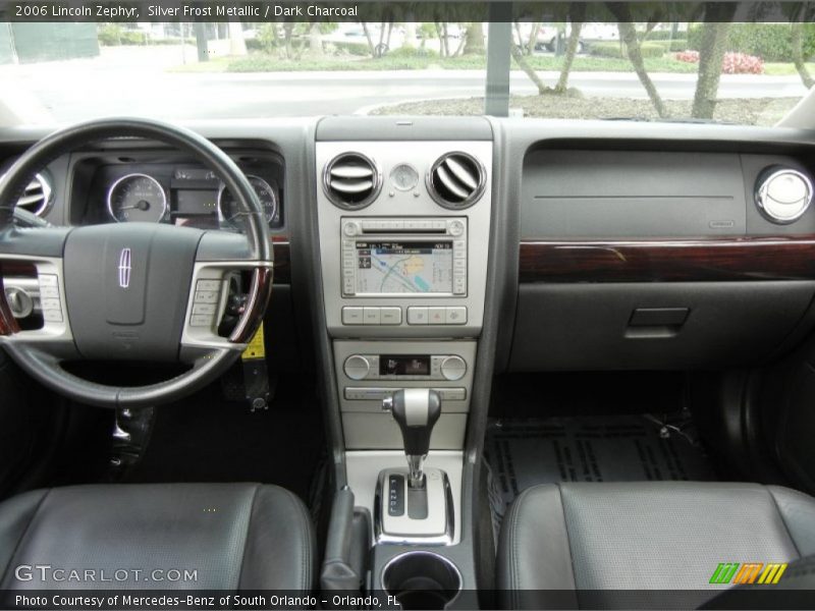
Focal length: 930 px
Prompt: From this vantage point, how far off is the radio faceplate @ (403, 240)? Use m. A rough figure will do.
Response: 1.4 m

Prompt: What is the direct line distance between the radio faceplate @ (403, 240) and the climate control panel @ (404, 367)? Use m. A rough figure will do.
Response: 0.2 m

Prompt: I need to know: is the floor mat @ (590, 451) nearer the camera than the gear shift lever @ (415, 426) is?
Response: No

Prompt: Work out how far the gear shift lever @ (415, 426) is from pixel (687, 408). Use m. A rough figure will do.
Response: 0.8 m

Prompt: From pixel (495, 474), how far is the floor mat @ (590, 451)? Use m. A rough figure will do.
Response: 0.2 m

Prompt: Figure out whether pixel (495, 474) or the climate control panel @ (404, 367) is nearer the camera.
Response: The climate control panel @ (404, 367)

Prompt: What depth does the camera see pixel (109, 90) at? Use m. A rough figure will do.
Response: 1.5 m

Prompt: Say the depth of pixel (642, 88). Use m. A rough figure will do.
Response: 1.4 m

